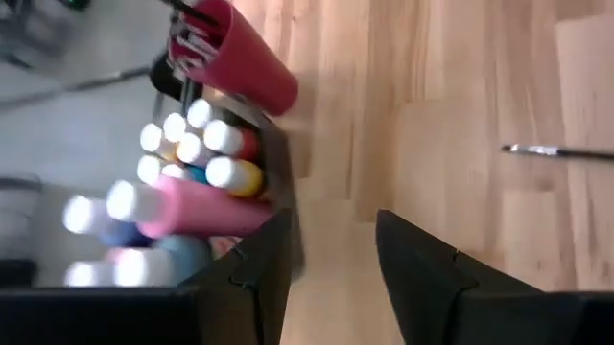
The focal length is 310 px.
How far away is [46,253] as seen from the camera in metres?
2.14

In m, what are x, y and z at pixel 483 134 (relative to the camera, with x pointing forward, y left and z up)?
(0.268, -0.151, 0.036)

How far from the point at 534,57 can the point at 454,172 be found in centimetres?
11.8

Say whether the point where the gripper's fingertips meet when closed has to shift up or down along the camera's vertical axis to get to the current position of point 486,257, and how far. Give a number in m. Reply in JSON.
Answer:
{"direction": "down", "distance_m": 0.047}

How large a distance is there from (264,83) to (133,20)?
2.53 meters

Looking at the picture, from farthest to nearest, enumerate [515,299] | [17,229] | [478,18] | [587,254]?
1. [17,229]
2. [478,18]
3. [587,254]
4. [515,299]

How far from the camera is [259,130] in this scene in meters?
0.30

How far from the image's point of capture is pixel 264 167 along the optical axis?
293 mm

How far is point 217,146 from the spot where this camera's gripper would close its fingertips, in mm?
186

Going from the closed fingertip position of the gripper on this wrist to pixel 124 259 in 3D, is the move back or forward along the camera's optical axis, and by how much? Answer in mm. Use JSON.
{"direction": "forward", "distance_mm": 90}

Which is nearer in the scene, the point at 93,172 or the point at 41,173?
the point at 93,172

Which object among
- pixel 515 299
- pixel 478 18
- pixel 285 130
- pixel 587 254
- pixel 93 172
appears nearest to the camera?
pixel 515 299

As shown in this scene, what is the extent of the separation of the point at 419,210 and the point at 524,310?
0.25 m

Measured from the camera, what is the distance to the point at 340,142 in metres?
0.33

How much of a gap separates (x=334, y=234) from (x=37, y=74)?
11.999ft

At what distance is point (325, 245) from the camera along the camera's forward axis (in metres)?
0.32

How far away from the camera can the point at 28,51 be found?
2.78m

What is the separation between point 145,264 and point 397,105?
0.26 m

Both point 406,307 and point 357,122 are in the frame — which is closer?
point 406,307

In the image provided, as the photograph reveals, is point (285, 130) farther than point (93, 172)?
No

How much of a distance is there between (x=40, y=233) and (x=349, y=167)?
2.79 metres

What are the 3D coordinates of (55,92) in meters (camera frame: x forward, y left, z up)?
(2.587, 2.138, 0.701)

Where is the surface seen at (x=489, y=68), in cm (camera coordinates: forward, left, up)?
(27.7, -16.3, 9.6)

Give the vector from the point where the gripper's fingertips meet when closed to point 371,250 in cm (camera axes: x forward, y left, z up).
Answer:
(18.3, -4.9, -5.2)

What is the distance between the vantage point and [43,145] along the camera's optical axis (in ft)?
8.14

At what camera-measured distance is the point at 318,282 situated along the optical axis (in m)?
0.31

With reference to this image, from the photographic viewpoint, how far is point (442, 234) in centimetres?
26.8
